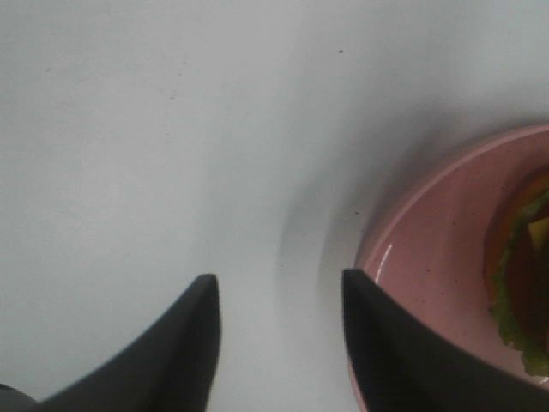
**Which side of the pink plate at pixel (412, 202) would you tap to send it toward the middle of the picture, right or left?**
right

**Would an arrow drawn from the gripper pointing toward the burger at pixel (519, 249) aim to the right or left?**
right

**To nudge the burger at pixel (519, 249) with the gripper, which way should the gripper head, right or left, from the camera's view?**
right

